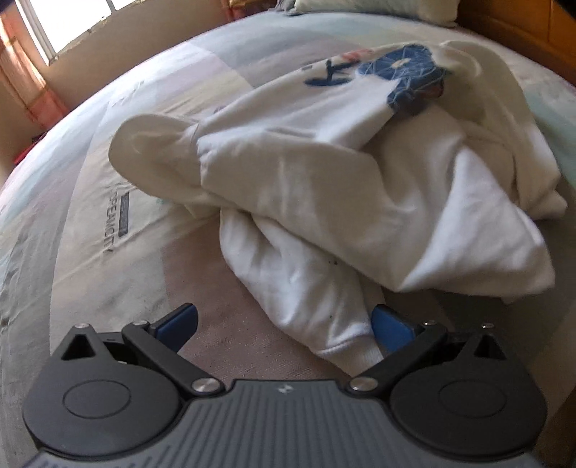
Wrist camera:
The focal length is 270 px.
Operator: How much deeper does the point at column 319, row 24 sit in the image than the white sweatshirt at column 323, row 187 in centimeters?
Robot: 43.6 cm
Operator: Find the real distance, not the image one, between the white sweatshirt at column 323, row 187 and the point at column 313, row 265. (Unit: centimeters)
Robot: 4.5 cm
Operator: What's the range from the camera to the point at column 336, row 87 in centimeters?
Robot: 19.0 cm
